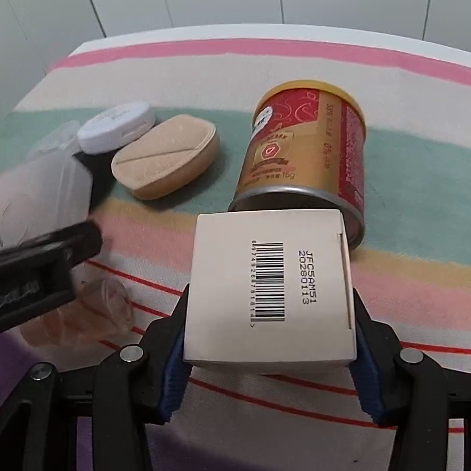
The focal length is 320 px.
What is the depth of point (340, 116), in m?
0.123
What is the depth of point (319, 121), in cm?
11.9
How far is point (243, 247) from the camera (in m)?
0.099
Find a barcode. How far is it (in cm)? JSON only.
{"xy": [267, 304], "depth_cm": 8.8}
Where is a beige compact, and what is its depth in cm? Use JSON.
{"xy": [164, 160], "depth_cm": 16.0}
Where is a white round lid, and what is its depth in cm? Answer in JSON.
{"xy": [118, 125], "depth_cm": 17.7}
